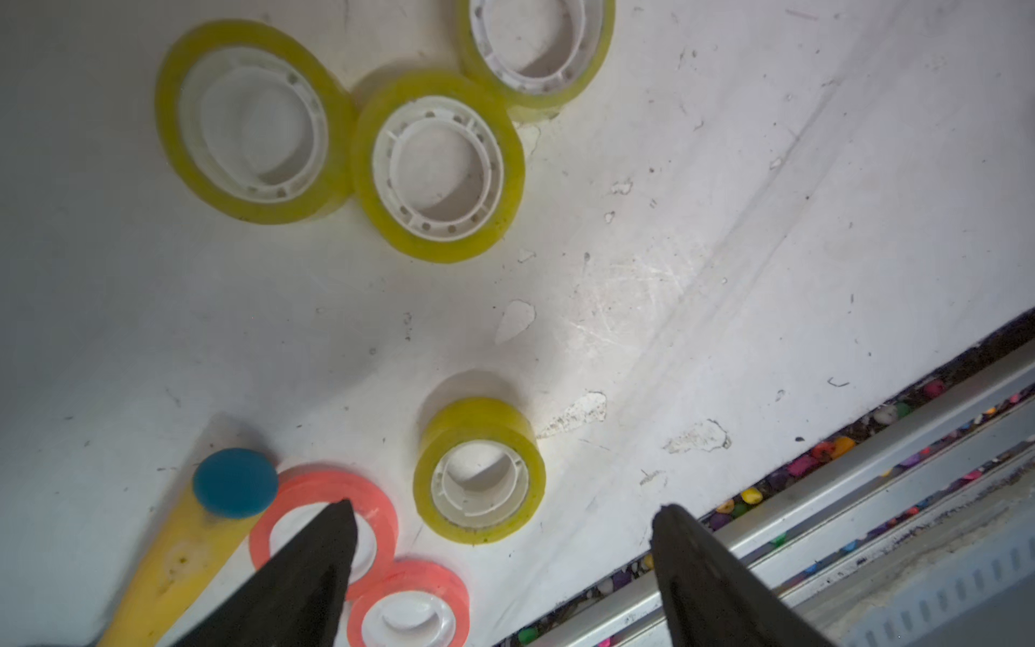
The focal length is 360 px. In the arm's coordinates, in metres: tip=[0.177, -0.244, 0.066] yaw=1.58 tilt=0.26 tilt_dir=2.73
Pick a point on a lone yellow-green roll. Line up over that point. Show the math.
Lone yellow-green roll: pixel (481, 418)
Spot straight below the gripper: (499, 449)
Error right in the picture ≈ -0.006 m
Error up in the picture ≈ 0.009 m
Picture right, in the arm's axes = (cos(yaw), sin(yaw)) = (cos(1.58), sin(1.58)) = (-0.009, 1.000)
Picture up, in the arm's axes = (-sin(yaw), cos(yaw)) = (-1.000, -0.009)
Move = error right × picture right + error up × picture up = -0.006 × (-0.009, 1.000) + 0.009 × (-1.000, -0.009) = (-0.009, -0.006) m
New position = tip + move = (0.177, -0.244) + (-0.009, -0.006) = (0.168, -0.250) m
Distance to move = √((-0.009)² + (-0.006)²) = 0.011 m
Already lined up (within 0.02 m)? 0.011 < 0.02, so yes
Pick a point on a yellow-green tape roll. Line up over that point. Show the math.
Yellow-green tape roll: pixel (478, 470)
Spot straight below the gripper: (499, 449)
Error right in the picture ≈ -0.006 m
Error up in the picture ≈ -0.021 m
Picture right, in the arm's axes = (cos(yaw), sin(yaw)) = (cos(1.58), sin(1.58)) = (-0.009, 1.000)
Picture up, in the arm's axes = (-sin(yaw), cos(yaw)) = (-1.000, -0.009)
Move = error right × picture right + error up × picture up = -0.006 × (-0.009, 1.000) + (-0.021) × (-1.000, -0.009) = (0.021, -0.006) m
New position = tip + move = (0.177, -0.244) + (0.021, -0.006) = (0.198, -0.250) m
Distance to move = √(0.021² + (-0.006)²) = 0.022 m
Already lined up (within 0.02 m)? 0.022 ≥ 0.02, so no
